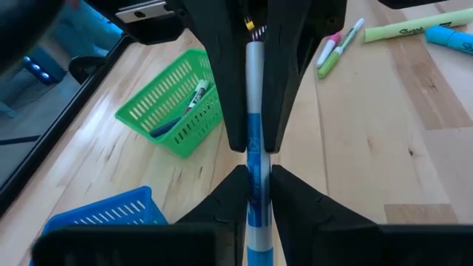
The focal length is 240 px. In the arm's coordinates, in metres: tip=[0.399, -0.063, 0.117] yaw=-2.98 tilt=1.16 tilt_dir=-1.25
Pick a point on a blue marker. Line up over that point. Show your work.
Blue marker: pixel (259, 239)
Where the gripper would land: (260, 177)
Offset right in the image ~ -0.004 m
Offset up in the image ~ -0.025 m
Image right, in the arm's axes = (cos(yaw), sin(yaw)) = (cos(-2.98), sin(-2.98)) = (-0.987, -0.161)
Image up, in the arm's axes = (-sin(yaw), cos(yaw)) = (0.161, -0.987)
Move = offset right * image right + offset up * image up = -0.004 * (-0.987, -0.161) + (-0.025) * (0.161, -0.987) = (0.000, 0.025) m
Goal = tip + move = (0.399, -0.063) + (0.000, 0.025) = (0.399, -0.038) m
Distance to move = sqrt(0.000**2 + 0.025**2) = 0.025 m
Lined up before the move (within 0.02 m)? 0.025 >= 0.02, so no
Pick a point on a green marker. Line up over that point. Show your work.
Green marker: pixel (326, 67)
Where the gripper would land: (260, 177)
Offset right in the image ~ 0.076 m
Offset up in the image ~ 0.221 m
Image right, in the arm's axes = (cos(yaw), sin(yaw)) = (cos(-2.98), sin(-2.98)) = (-0.987, -0.161)
Image up, in the arm's axes = (-sin(yaw), cos(yaw)) = (0.161, -0.987)
Move = offset right * image right + offset up * image up = 0.076 * (-0.987, -0.161) + 0.221 * (0.161, -0.987) = (-0.039, -0.230) m
Goal = tip + move = (0.399, -0.063) + (-0.039, -0.230) = (0.360, -0.293) m
Distance to move = sqrt((-0.039)**2 + (-0.230)**2) = 0.233 m
Lined up before the move (within 0.02 m)? 0.233 >= 0.02, so no
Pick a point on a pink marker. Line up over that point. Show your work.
Pink marker: pixel (329, 48)
Where the gripper would land: (260, 177)
Offset right in the image ~ 0.090 m
Offset up in the image ~ 0.257 m
Image right, in the arm's axes = (cos(yaw), sin(yaw)) = (cos(-2.98), sin(-2.98)) = (-0.987, -0.161)
Image up, in the arm's axes = (-sin(yaw), cos(yaw)) = (0.161, -0.987)
Move = offset right * image right + offset up * image up = 0.090 * (-0.987, -0.161) + 0.257 * (0.161, -0.987) = (-0.047, -0.268) m
Goal = tip + move = (0.399, -0.063) + (-0.047, -0.268) = (0.352, -0.331) m
Distance to move = sqrt((-0.047)**2 + (-0.268)**2) = 0.272 m
Lined up before the move (within 0.02 m)? 0.272 >= 0.02, so no
